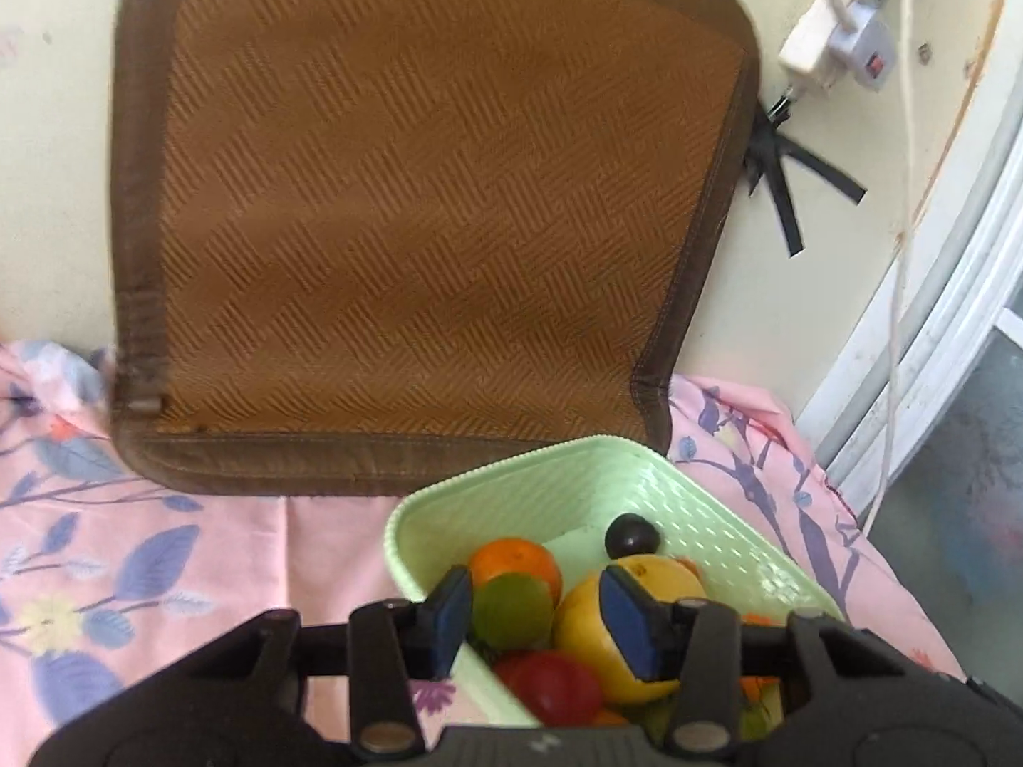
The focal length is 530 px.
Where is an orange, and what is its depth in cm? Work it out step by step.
Location: (509, 555)
Endpoints: (471, 557), (561, 575)
Size in the image = sqrt((561 - 471)**2 + (575 - 557)**2) = 92 px
True size ~ 3.8 cm
Distance from the camera = focal length * true size / size in the image = 530 * 3.8 / 92 = 21.9 cm
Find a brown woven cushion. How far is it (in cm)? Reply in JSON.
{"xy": [417, 223], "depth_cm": 26.5}
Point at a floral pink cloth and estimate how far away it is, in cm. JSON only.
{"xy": [97, 574], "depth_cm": 16.0}
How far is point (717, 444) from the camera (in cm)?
39.6
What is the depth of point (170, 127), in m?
0.180
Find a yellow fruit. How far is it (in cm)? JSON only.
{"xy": [580, 635], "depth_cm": 18.0}
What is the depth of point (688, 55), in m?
0.239
